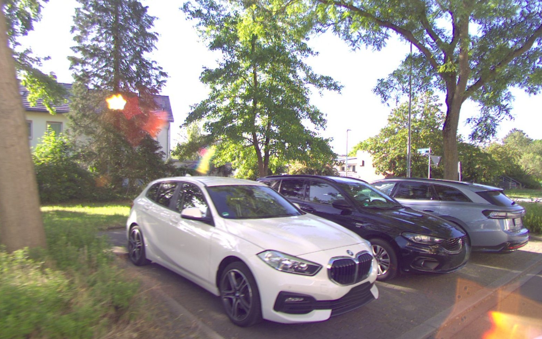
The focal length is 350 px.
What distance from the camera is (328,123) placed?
20.4 meters

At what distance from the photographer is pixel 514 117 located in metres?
11.2

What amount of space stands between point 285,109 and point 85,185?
399 inches

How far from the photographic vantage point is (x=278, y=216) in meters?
4.24

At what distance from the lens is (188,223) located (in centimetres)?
428

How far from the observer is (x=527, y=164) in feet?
168

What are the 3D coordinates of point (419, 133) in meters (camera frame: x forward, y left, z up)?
(34.99, -14.59, 3.36)

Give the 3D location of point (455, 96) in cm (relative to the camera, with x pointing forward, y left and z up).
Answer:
(1238, -635, 241)

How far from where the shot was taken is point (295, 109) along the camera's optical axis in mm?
17256

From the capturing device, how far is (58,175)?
15.6 metres

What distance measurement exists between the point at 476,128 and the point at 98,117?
17.9m

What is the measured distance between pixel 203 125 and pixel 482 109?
12.1 m

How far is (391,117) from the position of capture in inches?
1467

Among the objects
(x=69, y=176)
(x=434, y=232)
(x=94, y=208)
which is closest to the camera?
(x=434, y=232)

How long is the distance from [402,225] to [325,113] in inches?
648

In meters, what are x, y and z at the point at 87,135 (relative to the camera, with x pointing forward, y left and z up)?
(17.28, 9.43, 1.69)

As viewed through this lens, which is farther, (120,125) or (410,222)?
(120,125)

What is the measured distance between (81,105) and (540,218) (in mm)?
19378

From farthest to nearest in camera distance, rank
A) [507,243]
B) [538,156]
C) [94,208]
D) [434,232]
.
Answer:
1. [538,156]
2. [94,208]
3. [507,243]
4. [434,232]

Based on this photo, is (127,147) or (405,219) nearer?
(405,219)

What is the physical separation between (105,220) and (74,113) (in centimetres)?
1231

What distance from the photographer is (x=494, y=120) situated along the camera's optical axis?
12.5 meters

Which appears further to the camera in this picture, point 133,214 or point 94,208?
point 94,208
